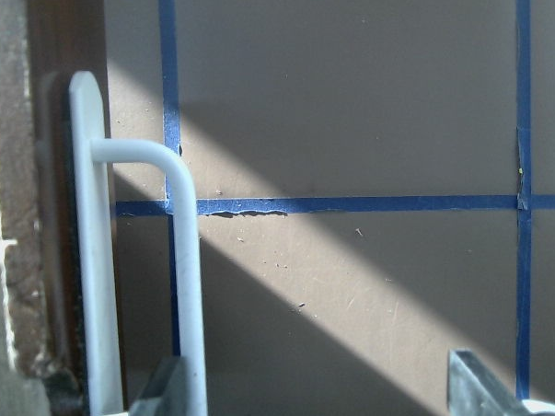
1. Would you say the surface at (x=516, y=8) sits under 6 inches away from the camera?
no
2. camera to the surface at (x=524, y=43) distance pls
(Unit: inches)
11.2 inches
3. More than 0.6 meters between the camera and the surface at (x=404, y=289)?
no
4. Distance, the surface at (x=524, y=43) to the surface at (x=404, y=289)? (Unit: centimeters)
18.4 centimeters
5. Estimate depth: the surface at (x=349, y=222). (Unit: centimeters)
28.5 centimeters
